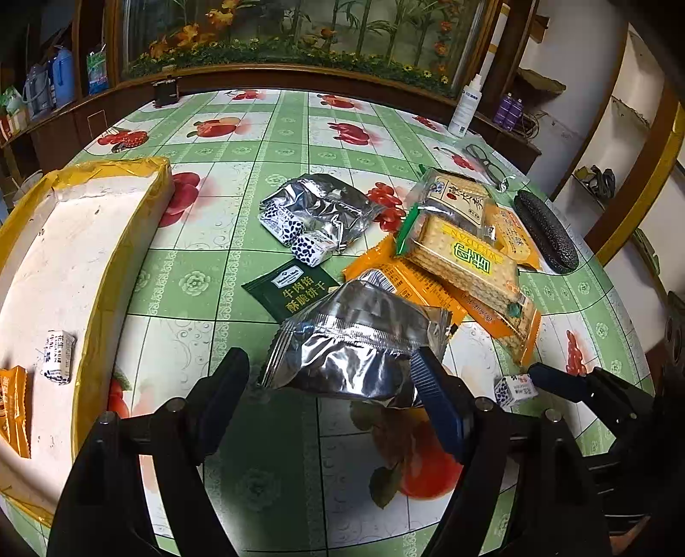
**does the green packet at (291,291) sit closer to the lens than the crumpled silver foil packet at (354,342) does**
no

**Estimate how far from the lens the surface at (180,376) is. Report lengths in cm.**
11.9 cm

**How far does the camera sit from the surface at (124,215)? Report lengths in cm.**
17.5 cm

**Which is farther away in this picture, the surface at (289,85) or the surface at (346,359)?**
the surface at (289,85)

**What's the depth to the surface at (260,259)? Report lengths in cm.**
18.1 cm

**depth of the surface at (258,59)
Report lengths in cm.**
84.1 cm

**What depth does the camera see the surface at (283,461) at? Report lengths in cm.**
10.7 cm

